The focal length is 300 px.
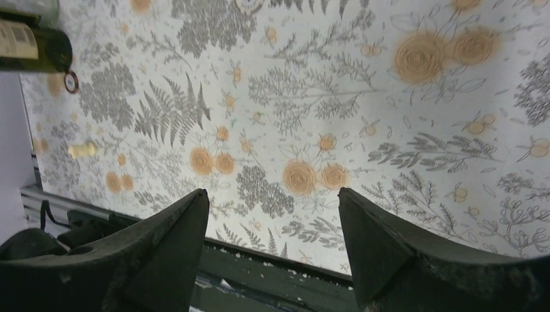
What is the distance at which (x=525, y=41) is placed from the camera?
23.2cm

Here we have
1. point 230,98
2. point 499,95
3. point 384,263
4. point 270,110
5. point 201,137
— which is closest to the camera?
point 384,263

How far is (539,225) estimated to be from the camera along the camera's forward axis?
0.251m

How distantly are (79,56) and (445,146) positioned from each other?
21.84 inches

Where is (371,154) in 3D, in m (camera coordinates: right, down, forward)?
(0.097, -0.001, 0.305)

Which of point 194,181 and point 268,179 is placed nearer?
point 268,179

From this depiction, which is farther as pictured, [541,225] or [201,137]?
[201,137]

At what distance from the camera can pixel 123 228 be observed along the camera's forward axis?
0.533 m

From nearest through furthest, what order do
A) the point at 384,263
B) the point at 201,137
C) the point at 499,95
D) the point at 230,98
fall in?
the point at 384,263 → the point at 499,95 → the point at 230,98 → the point at 201,137

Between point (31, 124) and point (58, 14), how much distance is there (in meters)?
0.258

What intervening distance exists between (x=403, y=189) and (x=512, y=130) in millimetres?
101

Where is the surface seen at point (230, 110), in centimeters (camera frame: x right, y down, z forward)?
(-5.6, -5.6, 37.6)

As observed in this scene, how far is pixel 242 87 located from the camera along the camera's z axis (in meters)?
0.361

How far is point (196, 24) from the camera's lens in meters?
0.373

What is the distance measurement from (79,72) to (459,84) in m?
0.556

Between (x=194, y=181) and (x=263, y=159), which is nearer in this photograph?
(x=263, y=159)

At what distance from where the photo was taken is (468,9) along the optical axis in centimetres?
24.5

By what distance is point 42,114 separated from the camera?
593 millimetres

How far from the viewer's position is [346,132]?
31.3cm

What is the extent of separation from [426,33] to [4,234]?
928 mm

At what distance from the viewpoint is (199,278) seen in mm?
463

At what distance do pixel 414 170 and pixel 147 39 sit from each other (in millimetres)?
381

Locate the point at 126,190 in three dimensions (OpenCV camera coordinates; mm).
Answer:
(-253, 60, 512)
